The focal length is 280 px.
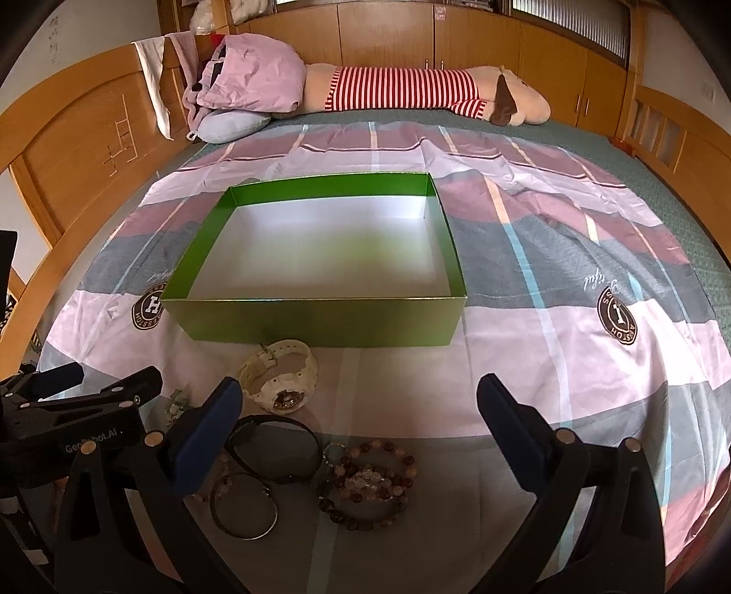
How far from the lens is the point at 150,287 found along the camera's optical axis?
330mm

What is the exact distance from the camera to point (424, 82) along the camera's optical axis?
736mm

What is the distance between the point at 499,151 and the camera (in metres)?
0.514

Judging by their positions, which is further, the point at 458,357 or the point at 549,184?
the point at 549,184

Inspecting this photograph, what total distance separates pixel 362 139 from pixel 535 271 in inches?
19.81

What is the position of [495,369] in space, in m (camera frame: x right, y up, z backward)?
(0.125, -0.065, -0.234)

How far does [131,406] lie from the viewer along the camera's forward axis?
8.3 centimetres

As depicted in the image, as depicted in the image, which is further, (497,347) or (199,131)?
(199,131)

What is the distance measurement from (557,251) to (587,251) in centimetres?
4.9

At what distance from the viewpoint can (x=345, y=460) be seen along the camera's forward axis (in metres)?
0.193

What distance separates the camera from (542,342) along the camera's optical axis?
0.246m

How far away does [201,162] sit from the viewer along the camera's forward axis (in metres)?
0.613

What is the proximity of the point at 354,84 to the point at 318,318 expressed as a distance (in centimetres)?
91.1

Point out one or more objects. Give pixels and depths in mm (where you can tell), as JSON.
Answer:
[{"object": "white floor", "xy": [320, 255], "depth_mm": 341}, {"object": "black-strapped watch", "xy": [273, 446], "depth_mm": 203}, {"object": "thin dark metal bangle", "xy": [244, 507]}, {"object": "cream plastic wristwatch", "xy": [281, 376], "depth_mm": 206}]

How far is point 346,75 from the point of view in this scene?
75.0cm

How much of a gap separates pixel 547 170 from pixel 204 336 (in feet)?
2.383

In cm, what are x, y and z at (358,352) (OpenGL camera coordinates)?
(-0.2, -5.0, -25.7)

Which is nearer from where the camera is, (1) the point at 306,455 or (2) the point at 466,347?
(1) the point at 306,455
